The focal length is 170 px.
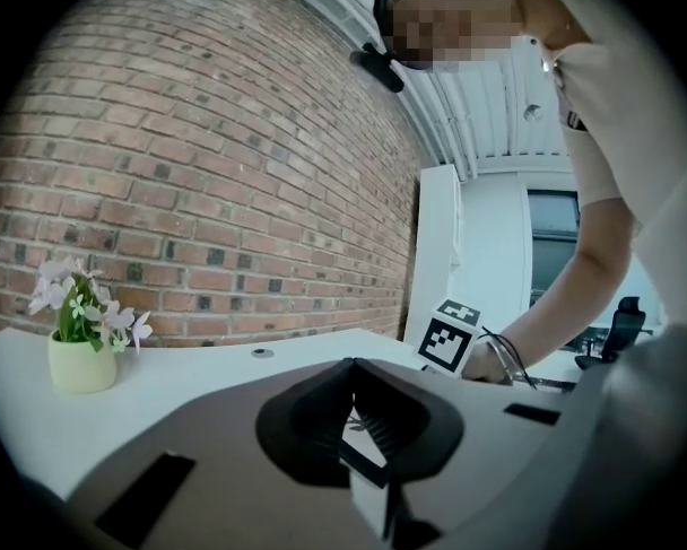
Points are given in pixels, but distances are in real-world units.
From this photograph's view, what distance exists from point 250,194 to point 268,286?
0.275 metres

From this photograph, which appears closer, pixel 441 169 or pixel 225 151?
pixel 225 151

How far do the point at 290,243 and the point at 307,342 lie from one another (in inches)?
13.15

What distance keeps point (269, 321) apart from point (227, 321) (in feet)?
0.418

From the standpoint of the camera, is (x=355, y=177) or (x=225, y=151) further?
(x=355, y=177)

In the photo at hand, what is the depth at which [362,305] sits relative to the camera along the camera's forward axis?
85.0 centimetres

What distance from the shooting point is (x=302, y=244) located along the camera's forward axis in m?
0.574

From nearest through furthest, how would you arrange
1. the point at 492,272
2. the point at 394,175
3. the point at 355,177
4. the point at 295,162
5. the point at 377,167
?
the point at 295,162 → the point at 355,177 → the point at 377,167 → the point at 394,175 → the point at 492,272

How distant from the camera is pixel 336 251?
691mm

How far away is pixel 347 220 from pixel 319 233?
0.170 meters

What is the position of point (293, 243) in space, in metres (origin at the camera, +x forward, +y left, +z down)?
(0.547, 0.166, -0.105)

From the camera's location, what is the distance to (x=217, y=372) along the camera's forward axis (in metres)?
0.276

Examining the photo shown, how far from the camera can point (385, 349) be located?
56.5cm

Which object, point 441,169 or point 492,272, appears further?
point 492,272

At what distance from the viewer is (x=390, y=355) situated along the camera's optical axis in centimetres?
51.5

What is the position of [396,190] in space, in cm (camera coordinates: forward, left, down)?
(102.5, -34.4, -56.0)

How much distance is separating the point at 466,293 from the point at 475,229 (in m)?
0.892

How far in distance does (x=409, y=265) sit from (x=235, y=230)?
1.169m

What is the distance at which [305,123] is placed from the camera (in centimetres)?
51.2

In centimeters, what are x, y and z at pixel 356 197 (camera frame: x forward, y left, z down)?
(75.2, -5.9, -36.5)

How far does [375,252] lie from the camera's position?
0.900 metres

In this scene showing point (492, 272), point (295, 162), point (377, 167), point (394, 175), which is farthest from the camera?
point (492, 272)

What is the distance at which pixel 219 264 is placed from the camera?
39.4 centimetres
